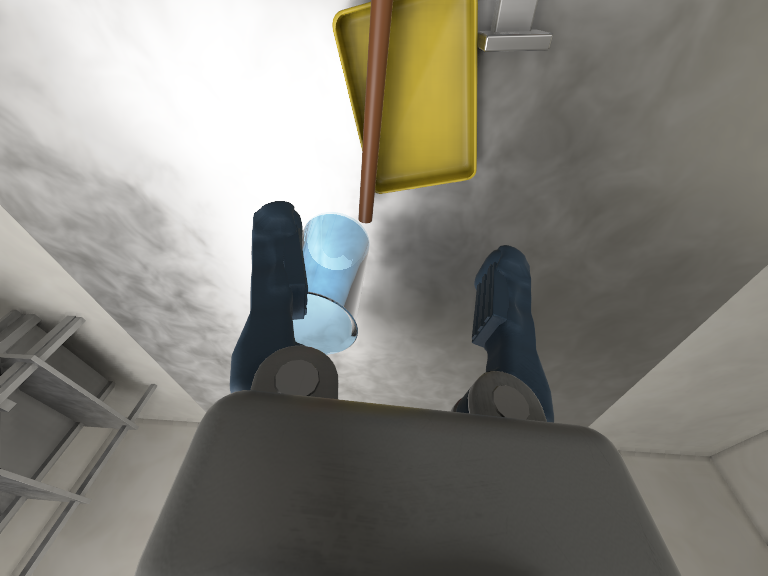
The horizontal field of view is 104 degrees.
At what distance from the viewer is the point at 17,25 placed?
264mm

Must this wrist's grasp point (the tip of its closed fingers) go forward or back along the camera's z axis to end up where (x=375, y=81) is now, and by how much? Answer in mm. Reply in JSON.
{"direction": "forward", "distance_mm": 120}

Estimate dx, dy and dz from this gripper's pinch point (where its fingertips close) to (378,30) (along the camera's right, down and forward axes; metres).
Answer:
(-0.009, -0.173, 0.099)

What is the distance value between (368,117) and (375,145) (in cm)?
2.4

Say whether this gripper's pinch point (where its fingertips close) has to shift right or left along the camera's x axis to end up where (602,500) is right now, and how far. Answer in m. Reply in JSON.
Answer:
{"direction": "right", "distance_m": 0.029}

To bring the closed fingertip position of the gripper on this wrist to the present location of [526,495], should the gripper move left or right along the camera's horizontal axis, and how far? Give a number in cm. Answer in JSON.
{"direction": "right", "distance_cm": 1.6}

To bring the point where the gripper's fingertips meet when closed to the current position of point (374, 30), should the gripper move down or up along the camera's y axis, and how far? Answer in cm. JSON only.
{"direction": "up", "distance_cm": 17.3}

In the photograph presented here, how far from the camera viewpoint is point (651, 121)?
280 millimetres

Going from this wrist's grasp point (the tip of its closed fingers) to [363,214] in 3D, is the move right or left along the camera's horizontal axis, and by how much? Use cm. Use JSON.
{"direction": "left", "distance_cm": 2.7}

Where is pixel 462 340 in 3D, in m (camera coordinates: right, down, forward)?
(0.139, 0.093, 0.528)

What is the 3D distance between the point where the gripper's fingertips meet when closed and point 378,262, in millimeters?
299

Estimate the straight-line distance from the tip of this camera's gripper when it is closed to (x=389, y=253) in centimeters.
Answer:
28.8

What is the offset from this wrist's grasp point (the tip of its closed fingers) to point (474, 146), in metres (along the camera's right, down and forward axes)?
(0.082, -0.118, 0.164)

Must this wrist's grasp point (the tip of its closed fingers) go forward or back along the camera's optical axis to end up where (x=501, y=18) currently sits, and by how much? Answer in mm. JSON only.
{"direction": "forward", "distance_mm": 104}

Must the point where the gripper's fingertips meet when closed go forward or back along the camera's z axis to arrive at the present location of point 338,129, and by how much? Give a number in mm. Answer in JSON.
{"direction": "forward", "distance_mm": 182}

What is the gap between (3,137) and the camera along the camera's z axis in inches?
13.20

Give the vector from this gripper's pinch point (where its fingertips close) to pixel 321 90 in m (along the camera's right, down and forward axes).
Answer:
(-0.063, -0.169, 0.160)

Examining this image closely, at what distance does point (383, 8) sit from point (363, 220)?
6.83 inches

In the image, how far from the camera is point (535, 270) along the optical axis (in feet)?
1.344
